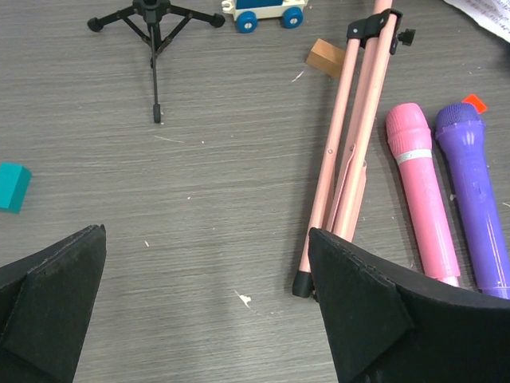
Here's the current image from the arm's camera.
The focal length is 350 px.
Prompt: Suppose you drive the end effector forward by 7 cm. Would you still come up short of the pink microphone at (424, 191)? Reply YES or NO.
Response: YES

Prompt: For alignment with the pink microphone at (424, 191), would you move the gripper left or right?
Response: right

